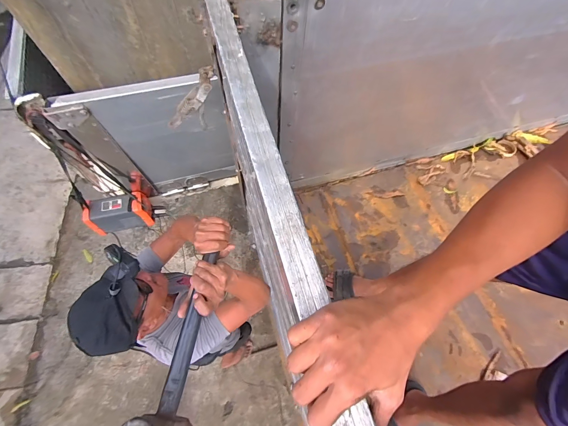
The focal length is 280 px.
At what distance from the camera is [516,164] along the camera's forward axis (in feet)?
4.295

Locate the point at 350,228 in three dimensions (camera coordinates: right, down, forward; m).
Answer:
(0.281, 0.066, 1.179)

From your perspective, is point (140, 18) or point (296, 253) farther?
point (140, 18)

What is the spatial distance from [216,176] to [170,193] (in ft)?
0.745

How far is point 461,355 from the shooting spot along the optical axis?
38.12 inches

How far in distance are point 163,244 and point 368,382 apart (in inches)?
30.51

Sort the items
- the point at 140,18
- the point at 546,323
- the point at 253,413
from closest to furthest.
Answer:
the point at 140,18
the point at 546,323
the point at 253,413

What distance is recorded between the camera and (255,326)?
204.3 centimetres

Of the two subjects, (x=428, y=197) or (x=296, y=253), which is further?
(x=428, y=197)

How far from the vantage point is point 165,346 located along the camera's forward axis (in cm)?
80.3

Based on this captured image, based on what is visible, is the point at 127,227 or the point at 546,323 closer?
the point at 546,323

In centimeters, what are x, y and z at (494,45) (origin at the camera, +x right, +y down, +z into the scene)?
(62.5, -49.7, 83.0)

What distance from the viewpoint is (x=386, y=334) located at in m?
0.251

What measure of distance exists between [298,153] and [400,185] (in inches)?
21.31

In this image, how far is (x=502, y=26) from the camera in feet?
2.484

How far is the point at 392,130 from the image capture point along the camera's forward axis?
3.664 ft

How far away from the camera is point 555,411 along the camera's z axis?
0.453m

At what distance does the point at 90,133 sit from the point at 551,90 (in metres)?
1.829

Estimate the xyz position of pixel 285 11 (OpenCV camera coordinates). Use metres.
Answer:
(0.002, -0.409, 0.565)

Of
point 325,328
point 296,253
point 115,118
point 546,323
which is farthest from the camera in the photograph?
point 546,323

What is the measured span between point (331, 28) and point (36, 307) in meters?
2.679

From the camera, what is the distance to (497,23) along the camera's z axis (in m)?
0.739

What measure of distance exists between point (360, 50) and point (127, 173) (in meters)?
1.006
